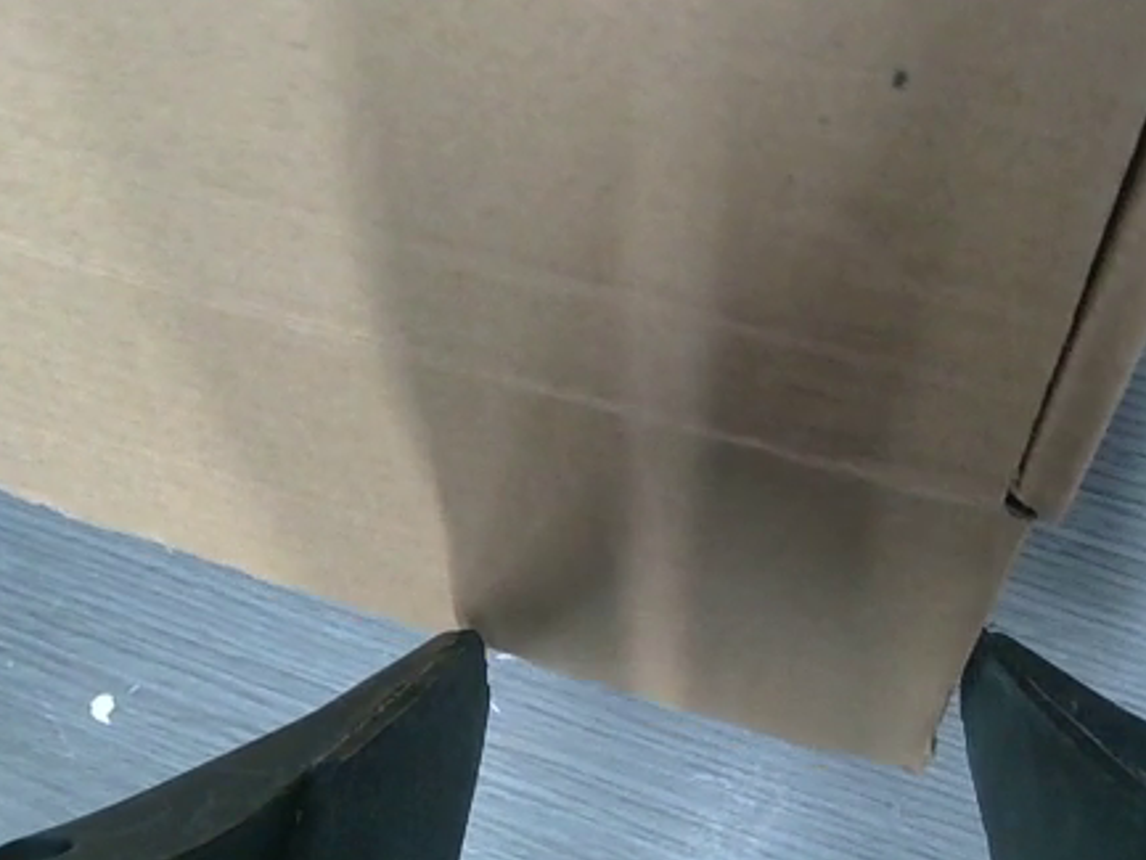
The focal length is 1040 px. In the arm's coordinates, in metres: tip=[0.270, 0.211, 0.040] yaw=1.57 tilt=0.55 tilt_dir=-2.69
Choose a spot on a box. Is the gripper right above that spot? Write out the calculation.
Box: at (628, 273)
Where the gripper would land: (714, 647)
Error right in the picture ≈ -0.001 m
Error up in the picture ≈ 0.057 m
Picture right, in the arm's axes = (cos(yaw), sin(yaw)) = (cos(1.57), sin(1.57)) = (0.001, 1.000)
Picture up, in the arm's axes = (-sin(yaw), cos(yaw)) = (-1.000, 0.001)
Move = error right × picture right + error up × picture up = -0.001 × (0.001, 1.000) + 0.057 × (-1.000, 0.001) = (-0.057, -0.001) m
Target = tip + move = (0.270, 0.211) + (-0.057, -0.001) = (0.213, 0.210) m
Length of the move = √((-0.057)² + (-0.001)²) = 0.057 m
Lined up (within 0.02 m)? 0.057 ≥ 0.02, so no
